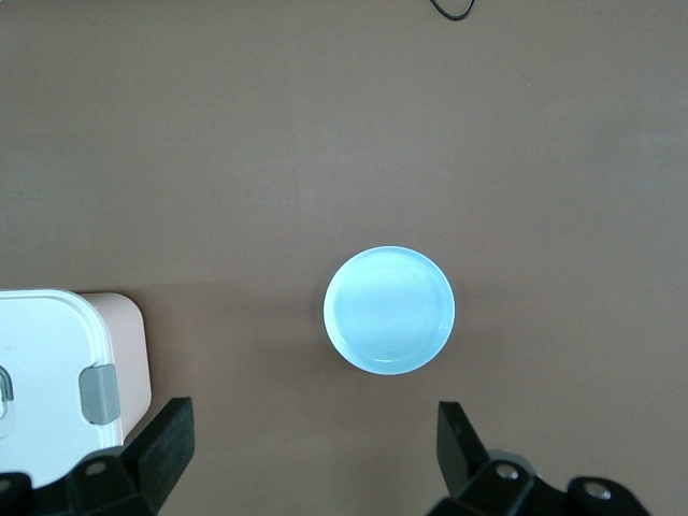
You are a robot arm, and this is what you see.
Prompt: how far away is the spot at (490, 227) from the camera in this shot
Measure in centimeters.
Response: approximately 59.2 cm

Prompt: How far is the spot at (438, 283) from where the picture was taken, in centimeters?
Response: approximately 58.9 cm

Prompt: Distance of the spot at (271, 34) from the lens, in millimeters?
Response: approximately 569 mm

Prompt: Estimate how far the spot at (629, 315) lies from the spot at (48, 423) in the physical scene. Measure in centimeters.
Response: approximately 76.1 cm

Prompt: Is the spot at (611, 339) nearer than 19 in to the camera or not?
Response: no

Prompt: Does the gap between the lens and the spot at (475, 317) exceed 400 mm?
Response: yes

